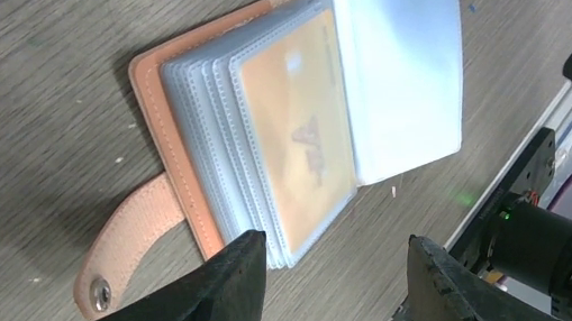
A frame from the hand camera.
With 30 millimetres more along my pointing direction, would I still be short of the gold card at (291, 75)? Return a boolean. true
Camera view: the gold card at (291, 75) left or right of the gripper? left
